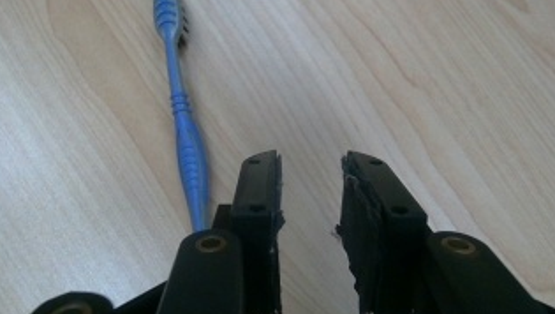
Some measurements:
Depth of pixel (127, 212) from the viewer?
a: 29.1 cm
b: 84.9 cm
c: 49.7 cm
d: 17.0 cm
d
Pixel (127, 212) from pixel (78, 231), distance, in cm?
2.2 cm
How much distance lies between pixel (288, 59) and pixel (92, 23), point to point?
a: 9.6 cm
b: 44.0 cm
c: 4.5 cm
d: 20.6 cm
a
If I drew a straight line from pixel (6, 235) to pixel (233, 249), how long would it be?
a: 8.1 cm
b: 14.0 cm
b
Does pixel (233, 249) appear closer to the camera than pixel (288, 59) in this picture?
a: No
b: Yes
b
